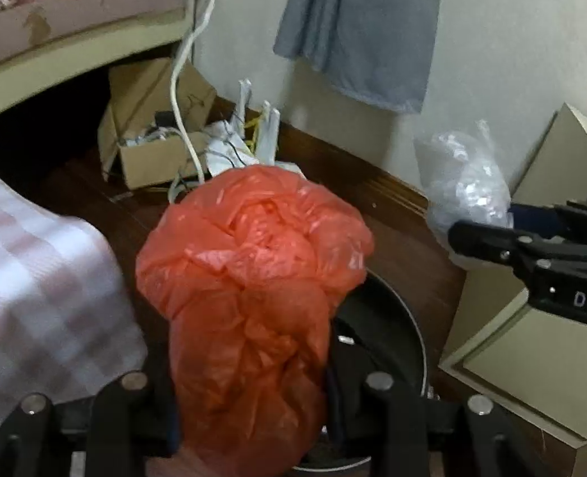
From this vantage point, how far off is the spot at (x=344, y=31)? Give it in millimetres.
It's roughly 492 millimetres from the lens.
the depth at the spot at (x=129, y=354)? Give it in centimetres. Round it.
It's 18 centimetres away.
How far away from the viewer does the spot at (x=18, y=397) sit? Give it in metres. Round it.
Its depth is about 0.10 metres.
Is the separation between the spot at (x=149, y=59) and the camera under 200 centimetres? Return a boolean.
True
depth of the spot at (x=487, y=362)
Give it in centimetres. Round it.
Looks like 48 centimetres.
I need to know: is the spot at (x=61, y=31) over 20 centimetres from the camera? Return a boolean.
True
